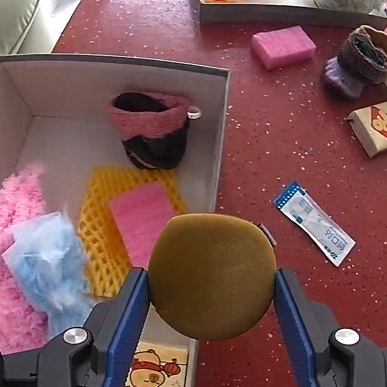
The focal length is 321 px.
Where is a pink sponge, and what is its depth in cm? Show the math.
Pixel: (137, 216)
Opposite edges: (120, 234), (175, 213)
Apparent span = sqrt((175 - 120)**2 + (234 - 213)**2) = 59 px
Physical span ~ 4.5 cm
Distance = focal length * physical span / apparent span = 321 * 4.5 / 59 = 24.5 cm
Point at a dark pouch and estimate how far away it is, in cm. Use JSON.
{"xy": [152, 134], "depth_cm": 25.2}
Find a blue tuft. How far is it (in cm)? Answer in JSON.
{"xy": [48, 259], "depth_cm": 16.8}
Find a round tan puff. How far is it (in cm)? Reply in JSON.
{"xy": [211, 275], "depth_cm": 11.3}
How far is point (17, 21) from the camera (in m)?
0.487
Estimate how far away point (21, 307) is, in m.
0.186
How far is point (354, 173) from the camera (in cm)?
31.7
